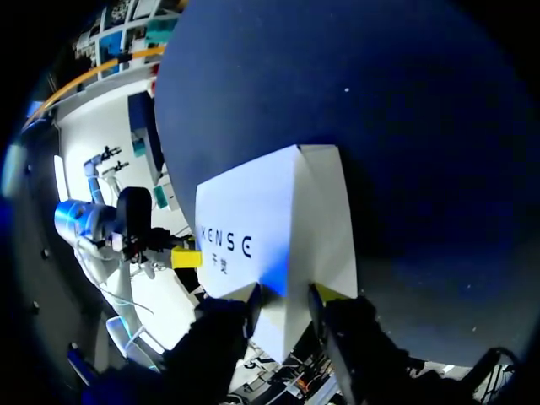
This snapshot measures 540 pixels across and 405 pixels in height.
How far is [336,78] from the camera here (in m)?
0.086

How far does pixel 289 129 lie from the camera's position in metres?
0.133

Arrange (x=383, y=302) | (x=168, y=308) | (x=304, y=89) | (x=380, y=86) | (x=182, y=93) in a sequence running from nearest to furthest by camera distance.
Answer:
(x=380, y=86)
(x=304, y=89)
(x=383, y=302)
(x=182, y=93)
(x=168, y=308)

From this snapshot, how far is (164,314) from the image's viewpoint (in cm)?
233.6

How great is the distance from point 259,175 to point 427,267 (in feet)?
0.455

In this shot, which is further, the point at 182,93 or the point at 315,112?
the point at 182,93

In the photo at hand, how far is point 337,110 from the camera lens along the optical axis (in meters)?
0.098

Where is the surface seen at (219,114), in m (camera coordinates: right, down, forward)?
(-0.081, -0.132, 0.192)

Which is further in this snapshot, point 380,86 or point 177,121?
point 177,121

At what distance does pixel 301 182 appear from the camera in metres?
0.096

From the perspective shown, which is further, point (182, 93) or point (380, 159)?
point (182, 93)

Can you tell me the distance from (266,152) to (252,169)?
0.168 ft

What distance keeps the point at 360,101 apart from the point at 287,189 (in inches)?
2.87

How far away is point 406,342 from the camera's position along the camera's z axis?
0.126m

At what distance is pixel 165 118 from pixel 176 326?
357.5cm

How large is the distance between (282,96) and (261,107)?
0.027 metres

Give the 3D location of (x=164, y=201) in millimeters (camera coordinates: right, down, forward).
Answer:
(-1802, -224, 2263)

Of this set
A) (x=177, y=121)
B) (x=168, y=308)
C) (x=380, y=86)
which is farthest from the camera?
(x=168, y=308)

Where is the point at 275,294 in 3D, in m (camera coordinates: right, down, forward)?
(-0.004, 0.049, 0.103)

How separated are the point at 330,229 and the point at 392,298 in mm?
97

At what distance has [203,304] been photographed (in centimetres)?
7.3

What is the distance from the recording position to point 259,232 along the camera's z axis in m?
0.117

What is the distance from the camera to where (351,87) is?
8.3cm
